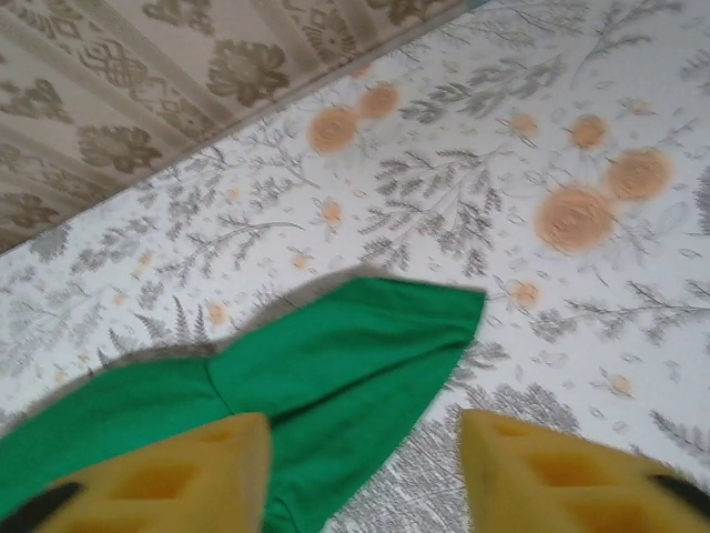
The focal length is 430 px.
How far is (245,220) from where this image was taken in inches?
13.34

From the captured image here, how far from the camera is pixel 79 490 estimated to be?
0.062 m

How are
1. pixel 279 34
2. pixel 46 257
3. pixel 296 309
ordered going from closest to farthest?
pixel 296 309
pixel 279 34
pixel 46 257

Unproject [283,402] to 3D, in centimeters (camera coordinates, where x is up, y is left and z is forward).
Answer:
(-8.7, 4.8, 27.5)

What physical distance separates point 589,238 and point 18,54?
38.0cm

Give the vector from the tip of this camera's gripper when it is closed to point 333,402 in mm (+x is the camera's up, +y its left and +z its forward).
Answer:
(-48, 16, 172)

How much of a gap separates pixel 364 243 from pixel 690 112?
0.667 feet

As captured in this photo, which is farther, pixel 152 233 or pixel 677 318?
pixel 152 233

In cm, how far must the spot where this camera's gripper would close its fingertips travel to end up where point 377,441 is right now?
17.5

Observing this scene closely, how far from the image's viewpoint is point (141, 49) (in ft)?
0.991

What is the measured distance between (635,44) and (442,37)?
0.404 feet

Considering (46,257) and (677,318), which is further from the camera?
(46,257)

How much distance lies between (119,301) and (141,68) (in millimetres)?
190

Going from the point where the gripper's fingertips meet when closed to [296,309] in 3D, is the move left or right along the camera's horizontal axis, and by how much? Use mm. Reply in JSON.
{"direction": "left", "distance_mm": 40}

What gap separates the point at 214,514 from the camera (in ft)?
0.205

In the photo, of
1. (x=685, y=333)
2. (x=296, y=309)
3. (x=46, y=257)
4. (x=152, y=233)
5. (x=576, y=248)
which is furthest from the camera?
(x=46, y=257)

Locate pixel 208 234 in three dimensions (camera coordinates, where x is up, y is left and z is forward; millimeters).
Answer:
(25, 122, 350)

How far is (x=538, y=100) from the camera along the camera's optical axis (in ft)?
0.898

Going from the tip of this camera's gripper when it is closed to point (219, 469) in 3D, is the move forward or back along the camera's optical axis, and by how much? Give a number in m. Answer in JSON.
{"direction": "back", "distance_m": 0.026}

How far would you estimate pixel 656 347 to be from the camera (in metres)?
0.221

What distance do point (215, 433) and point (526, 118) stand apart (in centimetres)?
26.7

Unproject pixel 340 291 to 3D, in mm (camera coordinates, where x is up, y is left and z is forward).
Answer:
(-16, 12, 279)

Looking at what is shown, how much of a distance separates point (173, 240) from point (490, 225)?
0.256m

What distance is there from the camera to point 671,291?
0.224 m

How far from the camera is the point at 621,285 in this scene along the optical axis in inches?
9.17

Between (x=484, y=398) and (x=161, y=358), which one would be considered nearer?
(x=484, y=398)

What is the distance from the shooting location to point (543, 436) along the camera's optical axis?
76mm
